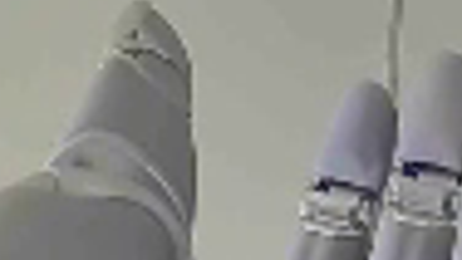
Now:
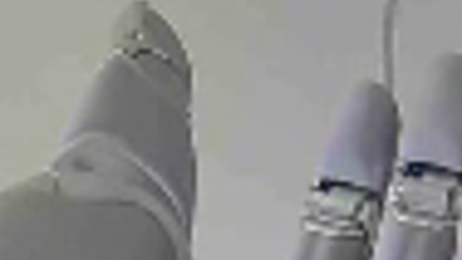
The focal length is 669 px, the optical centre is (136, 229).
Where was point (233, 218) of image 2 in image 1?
[239, 195]
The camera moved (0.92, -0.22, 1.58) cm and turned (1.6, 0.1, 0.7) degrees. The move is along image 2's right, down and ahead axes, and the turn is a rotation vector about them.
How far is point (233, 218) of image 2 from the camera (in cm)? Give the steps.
In image 1: (239, 195)
Lens distortion: too large to triangulate
Depth: about 92.0 cm
